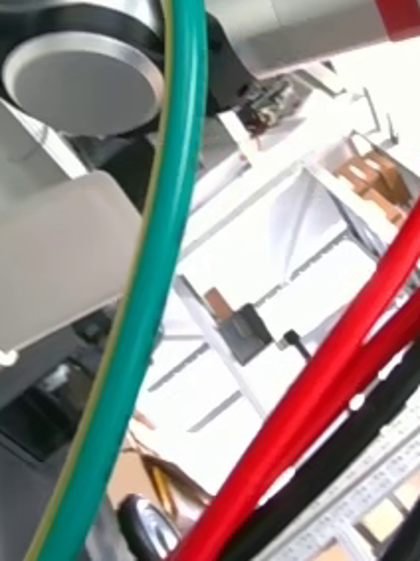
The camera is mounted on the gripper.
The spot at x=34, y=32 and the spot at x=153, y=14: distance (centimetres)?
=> 5.8cm
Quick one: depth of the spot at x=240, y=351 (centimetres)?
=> 277.1cm
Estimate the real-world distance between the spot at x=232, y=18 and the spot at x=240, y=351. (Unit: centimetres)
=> 242.9cm
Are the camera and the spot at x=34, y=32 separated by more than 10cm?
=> yep
